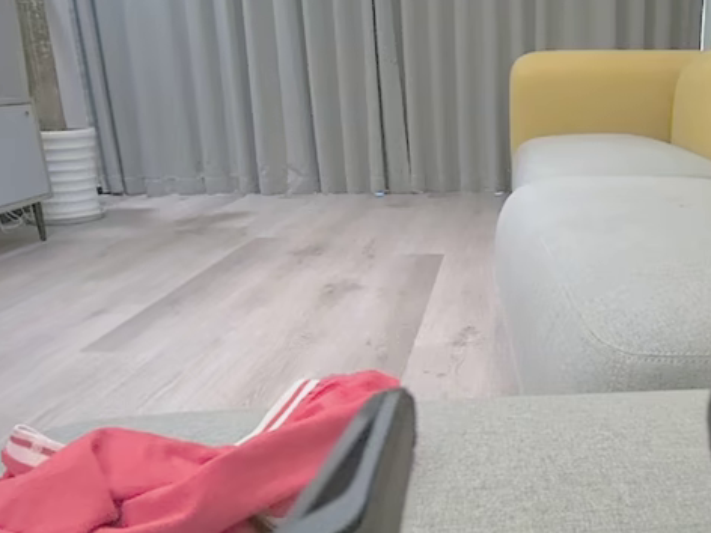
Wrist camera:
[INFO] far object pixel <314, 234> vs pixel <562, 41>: Pixel <562, 41>
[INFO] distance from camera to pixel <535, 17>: 3.55 m
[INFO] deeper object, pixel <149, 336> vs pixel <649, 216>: Pixel <149, 336>
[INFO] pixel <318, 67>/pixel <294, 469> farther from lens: Pixel <318, 67>
